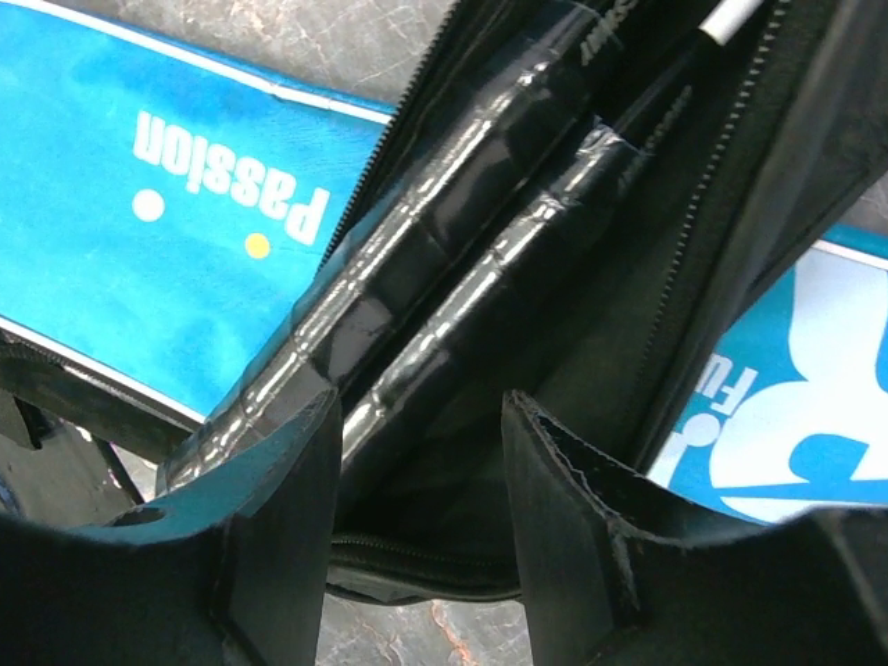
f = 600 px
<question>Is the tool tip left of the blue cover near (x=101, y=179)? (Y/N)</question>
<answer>N</answer>
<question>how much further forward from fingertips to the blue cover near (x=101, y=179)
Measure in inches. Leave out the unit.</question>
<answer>3.2</answer>
